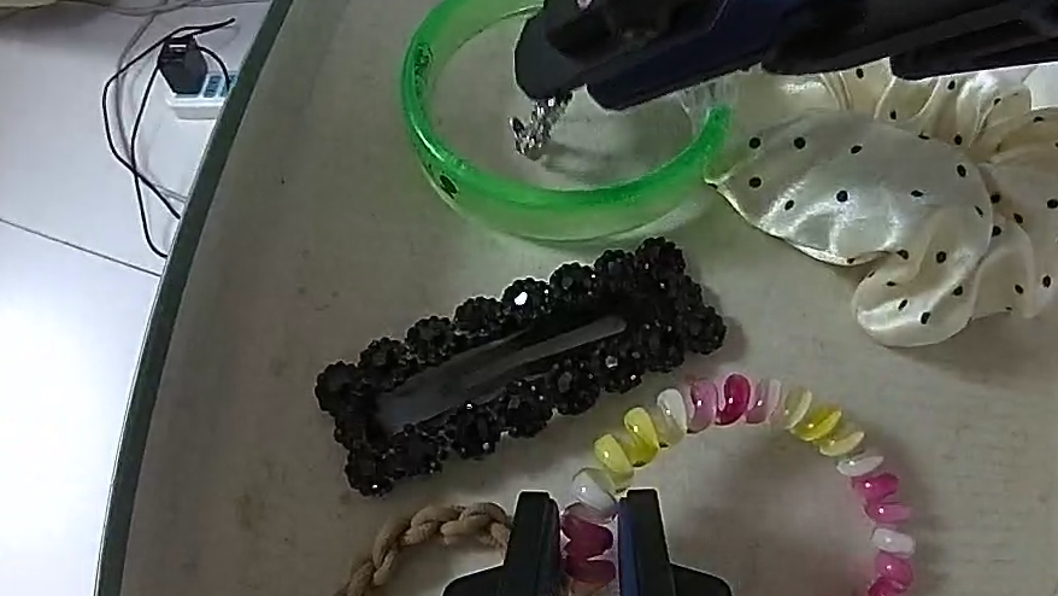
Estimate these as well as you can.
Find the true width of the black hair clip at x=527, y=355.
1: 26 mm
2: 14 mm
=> 1
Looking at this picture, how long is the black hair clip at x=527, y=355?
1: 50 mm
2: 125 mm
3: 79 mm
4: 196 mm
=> 3
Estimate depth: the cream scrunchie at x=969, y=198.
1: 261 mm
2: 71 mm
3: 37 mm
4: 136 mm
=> 4
